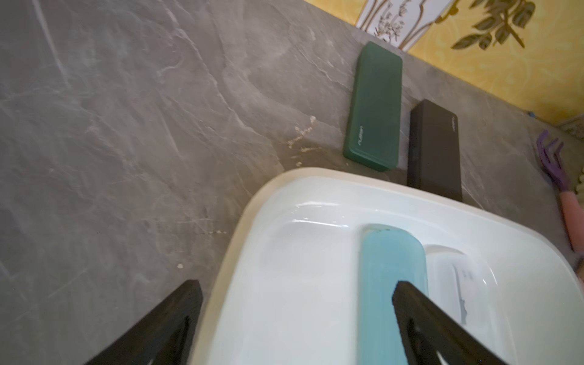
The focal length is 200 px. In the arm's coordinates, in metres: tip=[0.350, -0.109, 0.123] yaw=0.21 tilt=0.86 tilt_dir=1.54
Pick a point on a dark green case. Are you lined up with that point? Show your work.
Dark green case: pixel (372, 137)
Spot straight below the gripper: (261, 274)
Error right in the picture ≈ 0.133 m
Error up in the picture ≈ 0.154 m
Picture right, in the arm's axes = (cos(yaw), sin(yaw)) = (cos(0.21), sin(0.21)) = (0.978, 0.208)
Picture up, in the arm's axes = (-sin(yaw), cos(yaw)) = (-0.208, 0.978)
Move = error right · picture right + error up · picture up = 0.133 · (0.978, 0.208) + 0.154 · (-0.208, 0.978) = (0.098, 0.178) m
New position = tip + move = (0.350, -0.109) + (0.098, 0.178) = (0.448, 0.069) m
Distance to move = √(0.098² + 0.178²) = 0.203 m
Lined up (within 0.02 m)? 0.203 ≥ 0.02, so no
